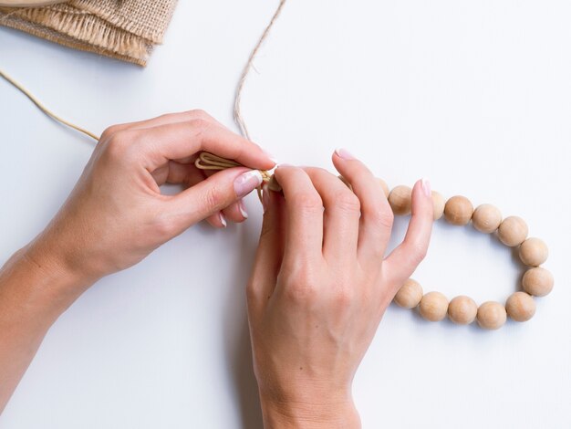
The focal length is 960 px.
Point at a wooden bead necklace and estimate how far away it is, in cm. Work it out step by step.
Pixel: (461, 218)
Opposite edges: (203, 152), (548, 292)
Apparent span = sqrt((548 - 203)^2 + (292 - 152)^2) = 372 px
True span ≈ 25.0 cm
Distance from the camera = focal length * true span / apparent span = 960 * 25.0 / 372 = 64.5 cm
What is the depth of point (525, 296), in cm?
64.6
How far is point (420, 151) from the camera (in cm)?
66.5
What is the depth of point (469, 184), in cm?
66.4
